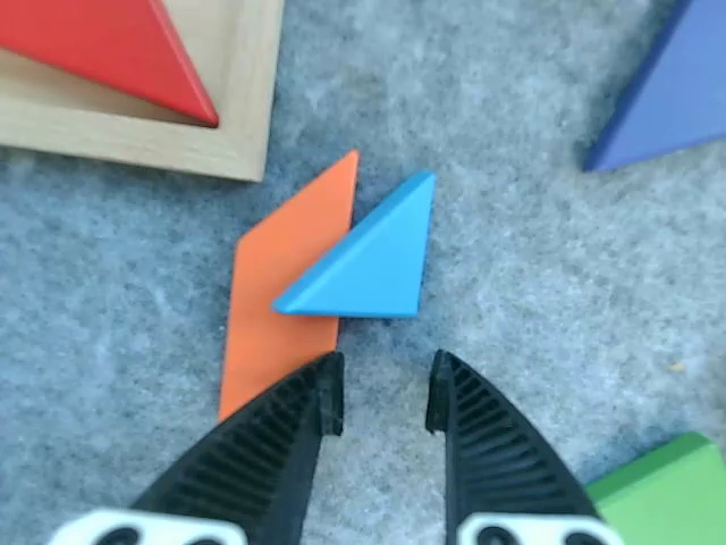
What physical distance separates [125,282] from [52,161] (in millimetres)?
32

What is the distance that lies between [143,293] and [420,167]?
0.073m

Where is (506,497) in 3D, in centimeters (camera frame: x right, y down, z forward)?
(2.1, 3.6, 8.1)

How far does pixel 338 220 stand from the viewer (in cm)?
11.5

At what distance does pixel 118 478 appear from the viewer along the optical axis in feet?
0.418

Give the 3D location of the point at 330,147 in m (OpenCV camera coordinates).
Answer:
(-0.011, -0.030, 0.121)

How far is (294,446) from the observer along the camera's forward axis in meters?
0.090

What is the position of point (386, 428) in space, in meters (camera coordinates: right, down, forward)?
(0.002, 0.039, 0.130)

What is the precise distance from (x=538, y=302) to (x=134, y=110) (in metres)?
0.105

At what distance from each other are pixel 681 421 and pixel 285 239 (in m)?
0.112

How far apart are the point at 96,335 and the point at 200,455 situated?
5.5 cm

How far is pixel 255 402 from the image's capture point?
0.099 m

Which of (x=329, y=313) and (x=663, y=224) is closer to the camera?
(x=329, y=313)

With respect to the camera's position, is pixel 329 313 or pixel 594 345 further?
pixel 594 345

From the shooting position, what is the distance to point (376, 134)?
0.121 meters

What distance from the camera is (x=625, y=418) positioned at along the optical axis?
0.133 metres

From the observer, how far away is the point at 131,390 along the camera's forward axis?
0.410ft

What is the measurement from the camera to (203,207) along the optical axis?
12.2cm

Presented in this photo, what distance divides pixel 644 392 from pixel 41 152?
0.520 ft

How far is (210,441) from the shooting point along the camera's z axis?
89 mm
